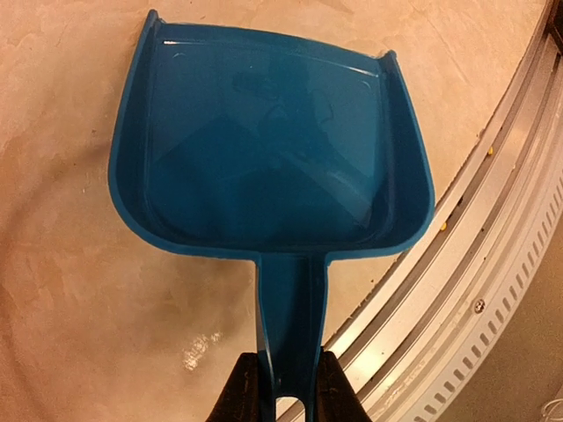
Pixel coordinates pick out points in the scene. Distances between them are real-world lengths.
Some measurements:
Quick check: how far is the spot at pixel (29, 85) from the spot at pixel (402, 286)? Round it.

roughly 23 centimeters

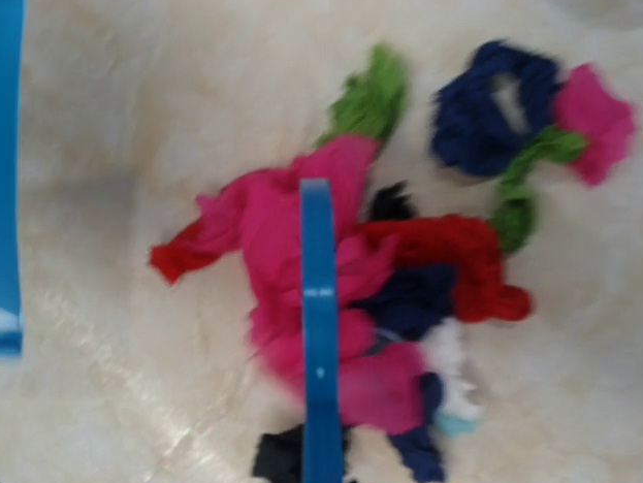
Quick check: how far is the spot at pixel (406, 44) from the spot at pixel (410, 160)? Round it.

roughly 7 centimeters

